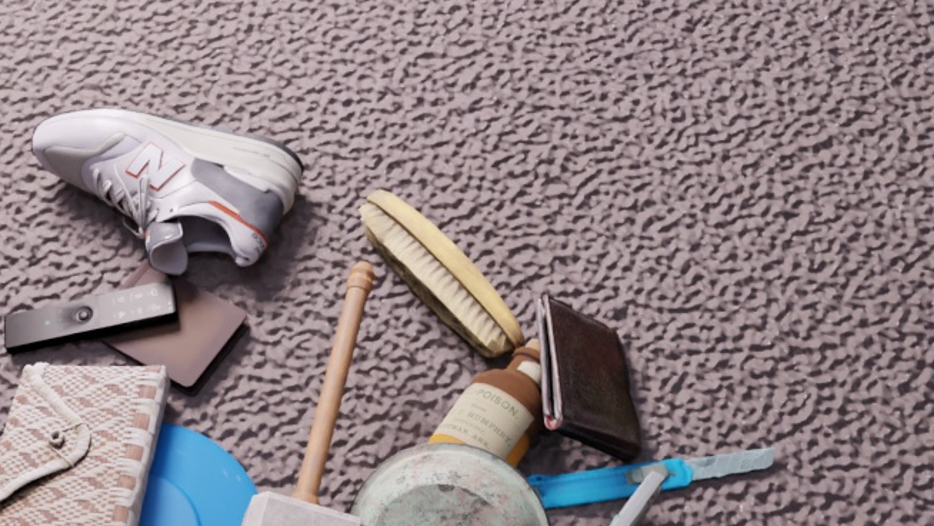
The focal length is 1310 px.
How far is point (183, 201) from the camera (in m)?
1.08
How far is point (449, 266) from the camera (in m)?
1.08
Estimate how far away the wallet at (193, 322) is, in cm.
112.0
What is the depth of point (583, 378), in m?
1.03
